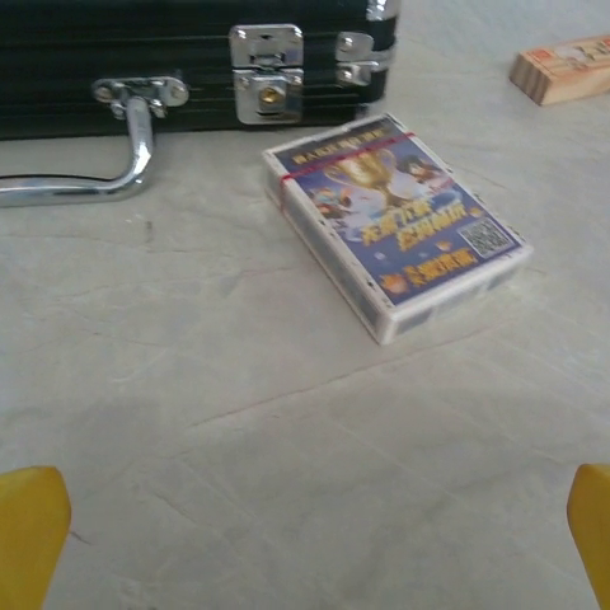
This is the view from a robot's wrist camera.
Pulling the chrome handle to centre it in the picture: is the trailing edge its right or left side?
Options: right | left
left
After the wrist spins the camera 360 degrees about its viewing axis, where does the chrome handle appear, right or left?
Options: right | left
left
